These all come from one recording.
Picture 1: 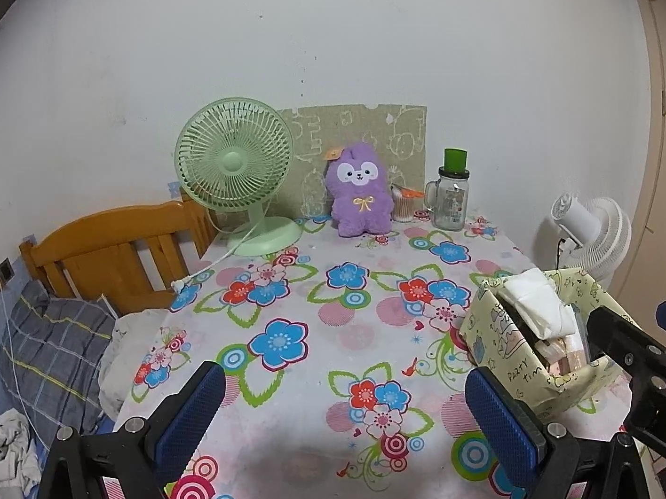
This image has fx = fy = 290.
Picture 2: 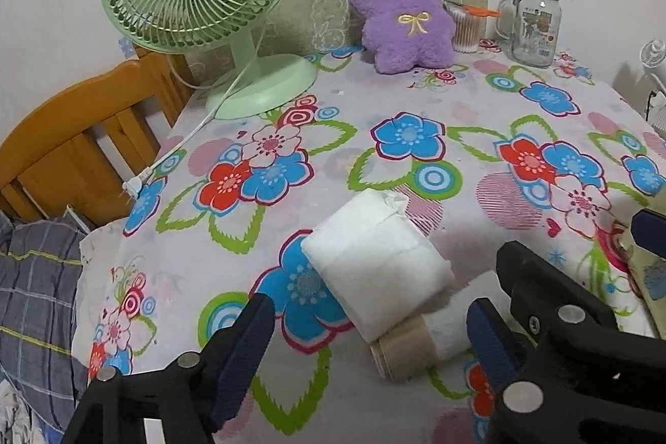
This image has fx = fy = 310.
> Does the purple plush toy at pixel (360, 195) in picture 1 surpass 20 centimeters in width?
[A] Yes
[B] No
B
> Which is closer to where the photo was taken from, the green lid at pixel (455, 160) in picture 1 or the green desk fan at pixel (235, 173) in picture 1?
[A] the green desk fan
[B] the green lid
A
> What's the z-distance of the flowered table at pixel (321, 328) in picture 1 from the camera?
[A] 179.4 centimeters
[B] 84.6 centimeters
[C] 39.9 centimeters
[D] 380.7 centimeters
C
